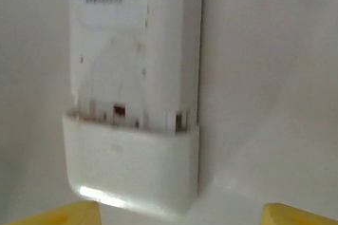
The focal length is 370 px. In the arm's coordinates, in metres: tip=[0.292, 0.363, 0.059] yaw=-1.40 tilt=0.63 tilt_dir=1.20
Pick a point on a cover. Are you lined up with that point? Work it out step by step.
Cover: at (130, 164)
Going straight down, the gripper lands at: (246, 167)
Offset right in the image ~ -0.037 m
Offset up in the image ~ -0.002 m
Image right, in the arm's axes = (cos(yaw), sin(yaw)) = (cos(-1.40), sin(-1.40)) = (0.170, -0.985)
Image up, in the arm's axes = (-sin(yaw), cos(yaw)) = (0.985, 0.170)
Move = offset right * image right + offset up * image up = -0.037 * (0.170, -0.985) + (-0.002) * (0.985, 0.170) = (-0.008, 0.036) m
Target = tip + move = (0.292, 0.363) + (-0.008, 0.036) = (0.284, 0.399) m
Distance to move = sqrt((-0.008)**2 + 0.036**2) = 0.037 m
Lined up (within 0.02 m)? 0.037 >= 0.02, so no
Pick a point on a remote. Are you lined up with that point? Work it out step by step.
Remote: at (135, 20)
Going straight down, the gripper lands at: (246, 167)
Offset right in the image ~ -0.033 m
Offset up in the image ~ 0.049 m
Image right, in the arm's axes = (cos(yaw), sin(yaw)) = (cos(-1.40), sin(-1.40)) = (0.170, -0.985)
Image up, in the arm's axes = (-sin(yaw), cos(yaw)) = (0.985, 0.170)
Move = offset right * image right + offset up * image up = -0.033 * (0.170, -0.985) + 0.049 * (0.985, 0.170) = (0.043, 0.041) m
Target = tip + move = (0.292, 0.363) + (0.043, 0.041) = (0.335, 0.404) m
Distance to move = sqrt(0.043**2 + 0.041**2) = 0.059 m
Lined up (within 0.02 m)? 0.059 >= 0.02, so no
